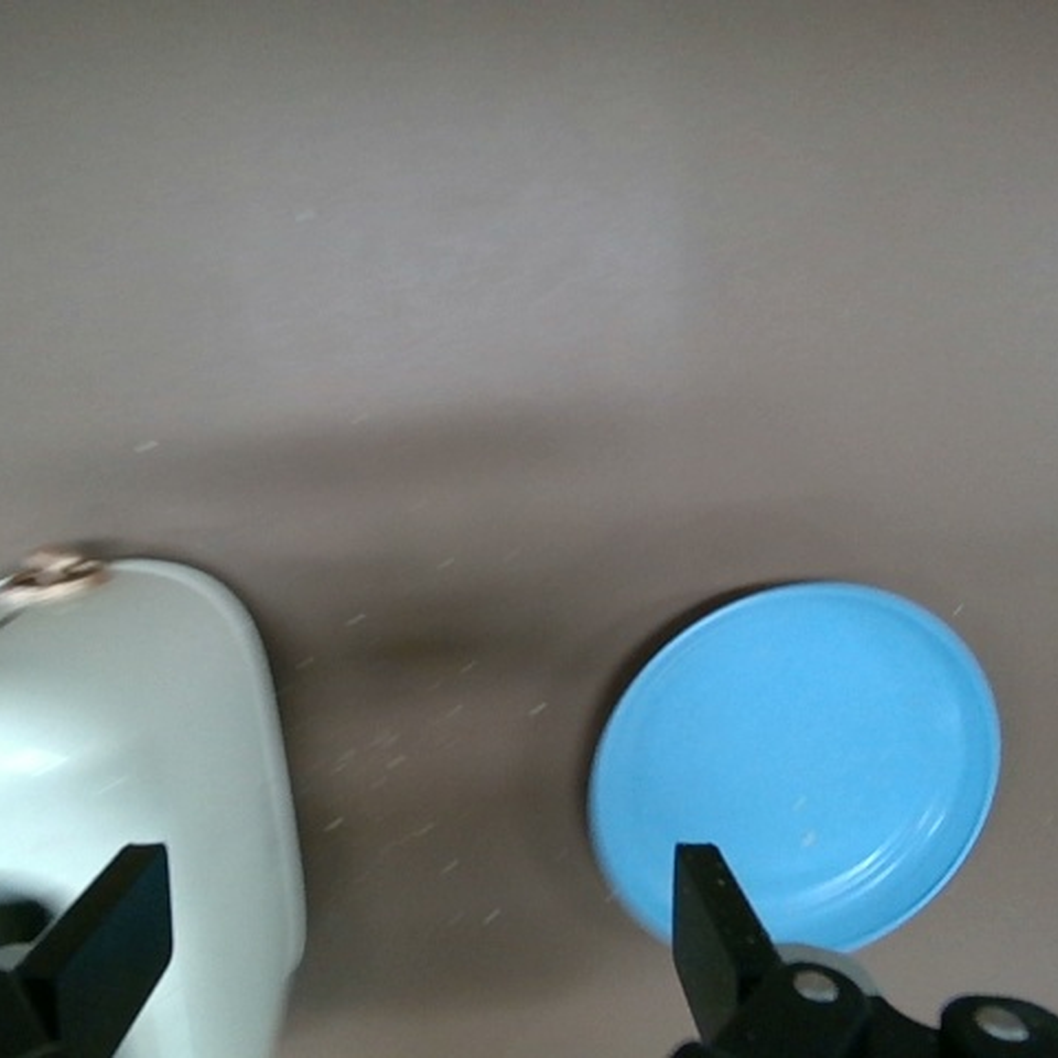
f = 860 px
Q: Please check if the blue plate located at x=803, y=750's width goes beyond 100 mm.
A: Yes.
Q: Compare the toaster located at x=54, y=750 with the blue plate located at x=803, y=750: which one is closer to the camera?
A: The toaster.
Q: Between the toaster located at x=54, y=750 and the blue plate located at x=803, y=750, how far is it, in mm?
A: Approx. 341 mm.
